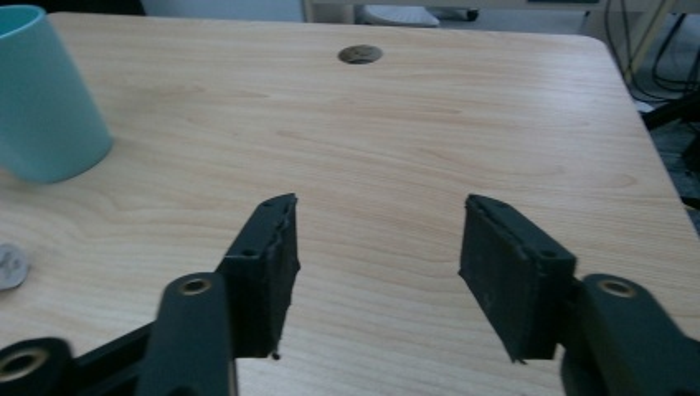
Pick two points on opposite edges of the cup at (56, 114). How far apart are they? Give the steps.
Physical size ≈ 10.2 cm
Edge pixels: (56, 35), (56, 180)
Size in pixels = 180 − 35 = 145 px
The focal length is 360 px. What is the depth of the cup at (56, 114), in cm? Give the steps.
Distance = focal length × physical size ÷ size in pixels = 360 × 10.2 ÷ 145 = 25.3 cm
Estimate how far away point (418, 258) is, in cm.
19.8
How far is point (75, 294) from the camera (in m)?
0.197
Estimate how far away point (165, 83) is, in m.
0.372
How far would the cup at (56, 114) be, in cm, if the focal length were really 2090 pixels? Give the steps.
Distance = focal length × physical size ÷ size in pixels = 2090 × 10.2 ÷ 145 = 147.0 cm
